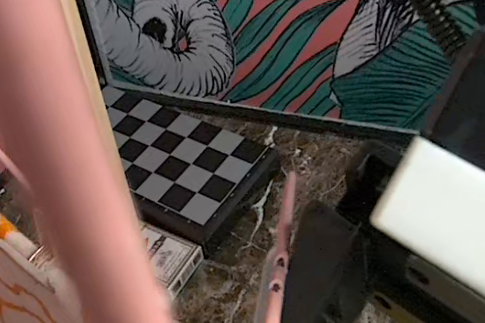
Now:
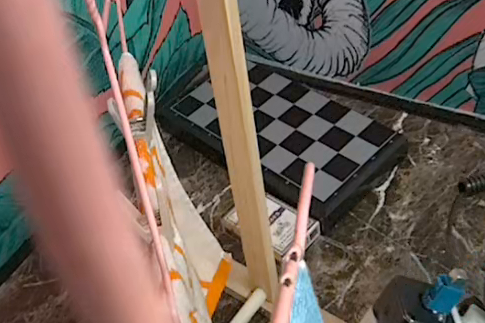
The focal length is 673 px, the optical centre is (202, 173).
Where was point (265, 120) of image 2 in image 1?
[138, 148]
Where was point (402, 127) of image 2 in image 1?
[273, 141]
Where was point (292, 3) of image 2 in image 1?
[155, 27]
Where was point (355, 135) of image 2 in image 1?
[228, 154]
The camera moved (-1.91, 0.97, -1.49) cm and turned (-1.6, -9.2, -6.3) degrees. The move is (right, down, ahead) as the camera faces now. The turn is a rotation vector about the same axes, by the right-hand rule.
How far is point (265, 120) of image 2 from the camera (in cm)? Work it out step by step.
Same point in image 1: (138, 148)
Lens distortion: small
With the camera's turn undone = (138, 148) rotated by (1.6, 9.2, 6.3) degrees = (250, 128)
Shift in x = 250 - 265 = -15 px
Pixels from centre = 250 - 202 = 48 px
Depth = (focal length · move right - pixels from centre · move ahead) / shift = (673 · (-1.91) - 48 · (-1.49)) / (-15) = (-1285.43 - (-71.52)) / (-15) = -1213.91 / (-15) = 80.9 cm
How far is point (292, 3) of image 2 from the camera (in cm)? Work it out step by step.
Same point in image 1: (155, 27)
Lens distortion: small, but non-square pixels can throw off triangulation
Estimated depth ≈ 94.6 cm
